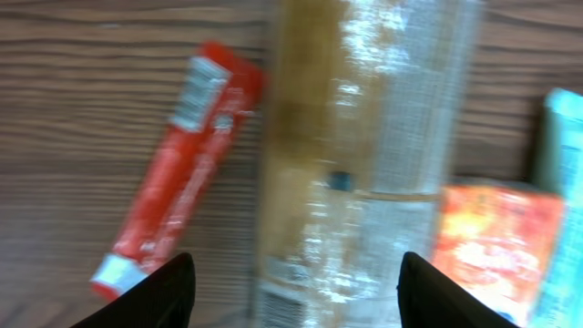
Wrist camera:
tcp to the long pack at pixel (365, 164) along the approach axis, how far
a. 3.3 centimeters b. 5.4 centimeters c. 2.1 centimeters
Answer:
a
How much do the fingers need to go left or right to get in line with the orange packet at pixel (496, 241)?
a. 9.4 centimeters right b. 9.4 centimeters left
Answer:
a
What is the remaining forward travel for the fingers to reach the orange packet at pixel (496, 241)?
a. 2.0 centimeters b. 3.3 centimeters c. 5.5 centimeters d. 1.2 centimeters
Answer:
b
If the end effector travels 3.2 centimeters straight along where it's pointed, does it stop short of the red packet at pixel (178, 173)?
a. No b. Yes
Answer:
b
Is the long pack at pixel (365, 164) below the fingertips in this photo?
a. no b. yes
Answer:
a
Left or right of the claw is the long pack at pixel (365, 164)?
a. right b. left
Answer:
a
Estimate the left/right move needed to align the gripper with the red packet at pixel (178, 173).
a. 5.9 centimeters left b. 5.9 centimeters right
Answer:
a
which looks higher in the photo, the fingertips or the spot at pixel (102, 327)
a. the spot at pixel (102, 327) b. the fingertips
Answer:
b
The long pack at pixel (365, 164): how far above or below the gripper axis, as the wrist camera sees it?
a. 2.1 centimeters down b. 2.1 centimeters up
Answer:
b
